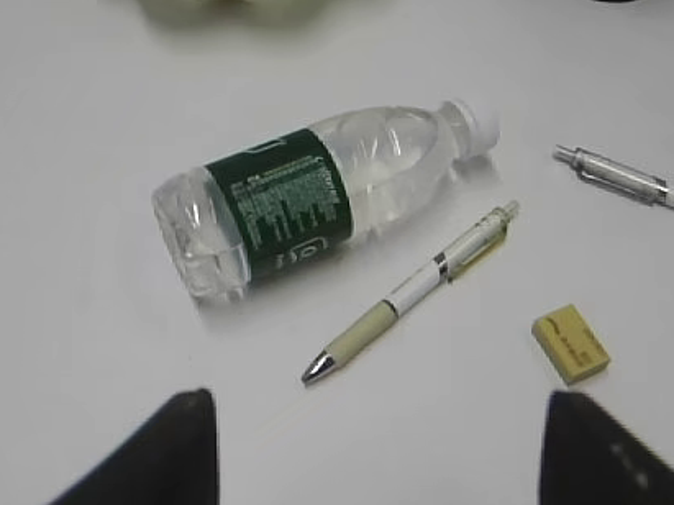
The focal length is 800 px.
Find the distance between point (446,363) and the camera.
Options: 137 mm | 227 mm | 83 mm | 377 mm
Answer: 377 mm
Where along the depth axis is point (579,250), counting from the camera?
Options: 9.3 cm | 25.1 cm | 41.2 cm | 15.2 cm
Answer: 41.2 cm
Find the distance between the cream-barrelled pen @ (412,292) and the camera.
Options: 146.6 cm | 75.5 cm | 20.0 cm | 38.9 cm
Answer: 38.9 cm
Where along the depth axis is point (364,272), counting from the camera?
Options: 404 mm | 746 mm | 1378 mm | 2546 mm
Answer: 404 mm
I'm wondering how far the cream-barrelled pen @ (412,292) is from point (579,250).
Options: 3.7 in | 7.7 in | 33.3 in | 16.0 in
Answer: 3.7 in
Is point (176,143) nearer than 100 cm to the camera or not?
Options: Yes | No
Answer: Yes
